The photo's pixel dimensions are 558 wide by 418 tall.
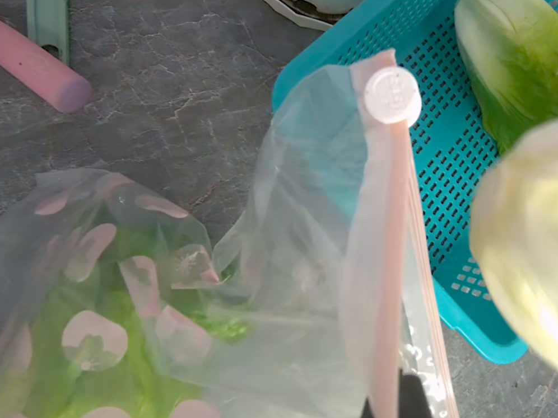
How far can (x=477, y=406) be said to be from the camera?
35.9 centimetres

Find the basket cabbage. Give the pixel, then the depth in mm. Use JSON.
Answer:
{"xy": [523, 59], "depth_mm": 293}

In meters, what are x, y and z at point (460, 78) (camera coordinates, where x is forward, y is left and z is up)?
(0.376, -0.199, 0.137)

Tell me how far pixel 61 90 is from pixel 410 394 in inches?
11.27

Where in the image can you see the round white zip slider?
[393,95]

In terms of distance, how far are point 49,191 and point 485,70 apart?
1.177ft

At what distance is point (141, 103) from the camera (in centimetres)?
33.4

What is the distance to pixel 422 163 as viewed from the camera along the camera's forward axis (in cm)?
36.6

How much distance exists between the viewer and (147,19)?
0.34 meters

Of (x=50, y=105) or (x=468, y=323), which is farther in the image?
(x=50, y=105)

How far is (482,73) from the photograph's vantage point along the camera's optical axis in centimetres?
31.5

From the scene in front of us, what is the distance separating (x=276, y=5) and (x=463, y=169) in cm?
24.1

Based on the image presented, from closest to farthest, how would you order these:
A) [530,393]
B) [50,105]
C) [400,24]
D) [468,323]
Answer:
[468,323] < [50,105] < [400,24] < [530,393]

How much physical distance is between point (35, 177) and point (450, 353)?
0.37 m

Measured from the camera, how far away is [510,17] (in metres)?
0.30

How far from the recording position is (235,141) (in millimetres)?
343

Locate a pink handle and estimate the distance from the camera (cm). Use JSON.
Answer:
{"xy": [12, 51], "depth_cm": 29.4}

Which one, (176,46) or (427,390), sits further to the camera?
(176,46)

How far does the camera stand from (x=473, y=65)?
1.055 feet

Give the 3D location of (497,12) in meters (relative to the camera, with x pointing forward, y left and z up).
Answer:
(0.304, -0.201, 0.173)
